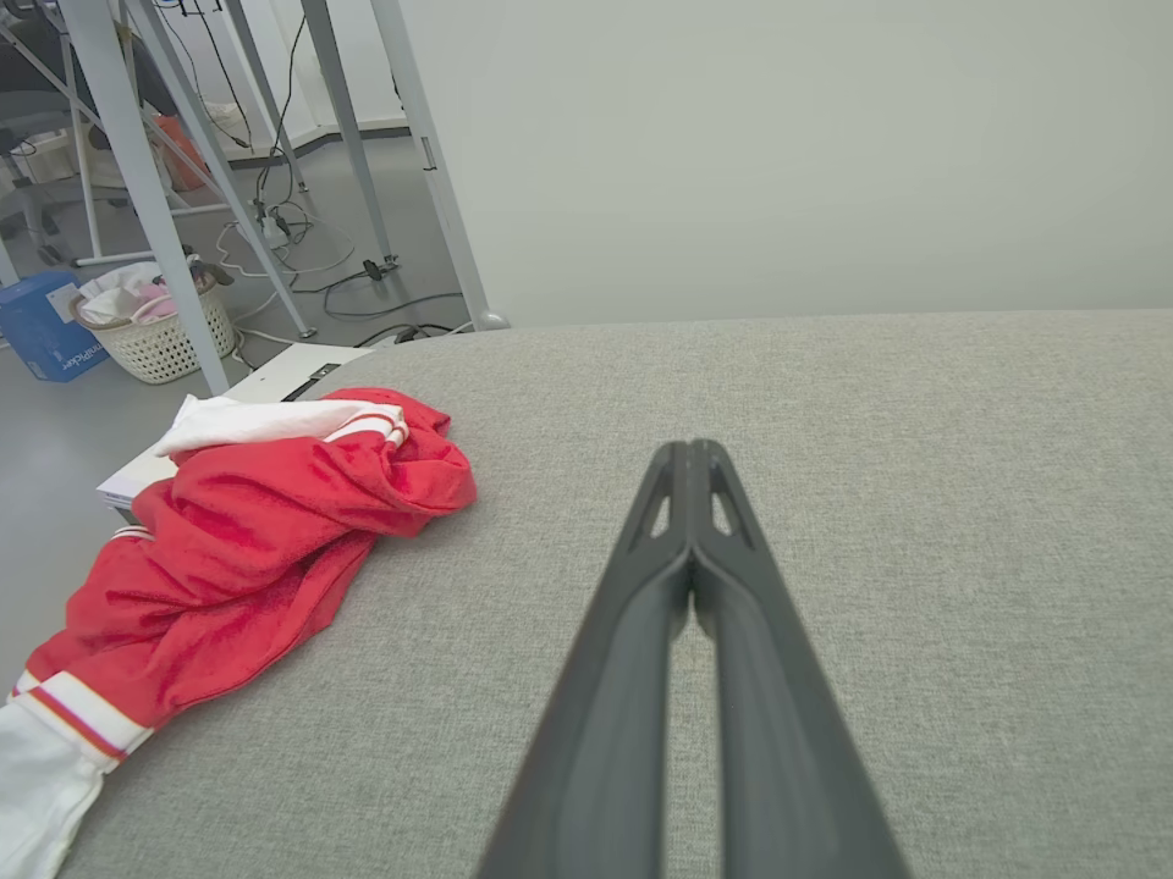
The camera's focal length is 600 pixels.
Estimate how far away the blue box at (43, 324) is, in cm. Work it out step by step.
Actual span ~ 21.3 cm
Edges: (24, 279), (68, 380)
Span in the image = sqrt((68 - 24)**2 + (380 - 279)**2) = 110 px
Distance from the camera = focal length * actual span / span in the image = 600 * 21.3 / 110 = 116.2 cm
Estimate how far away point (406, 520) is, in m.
0.279
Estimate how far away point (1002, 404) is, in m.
0.334
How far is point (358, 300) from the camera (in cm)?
141.7
